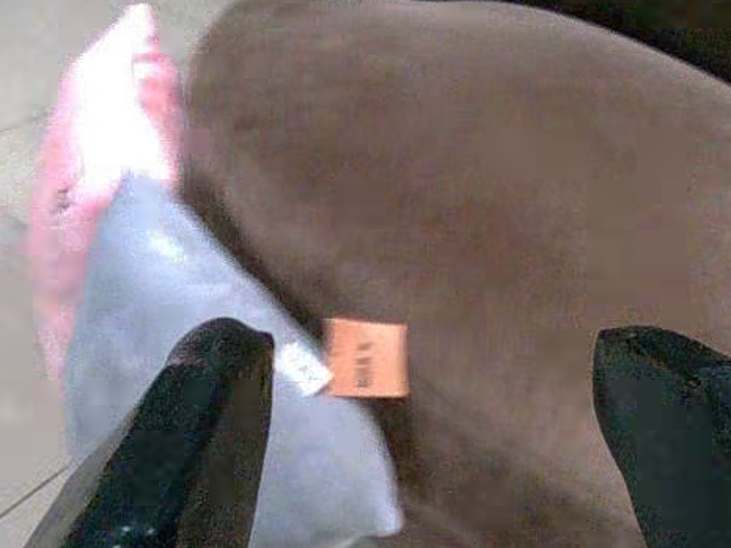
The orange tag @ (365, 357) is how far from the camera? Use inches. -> 13.5
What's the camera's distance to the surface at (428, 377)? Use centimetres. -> 34.0
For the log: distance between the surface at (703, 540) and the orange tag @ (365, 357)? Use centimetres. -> 27.5
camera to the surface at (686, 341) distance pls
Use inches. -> 3.3
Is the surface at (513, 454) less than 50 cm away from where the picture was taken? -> Yes
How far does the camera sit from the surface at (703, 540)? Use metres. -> 0.071
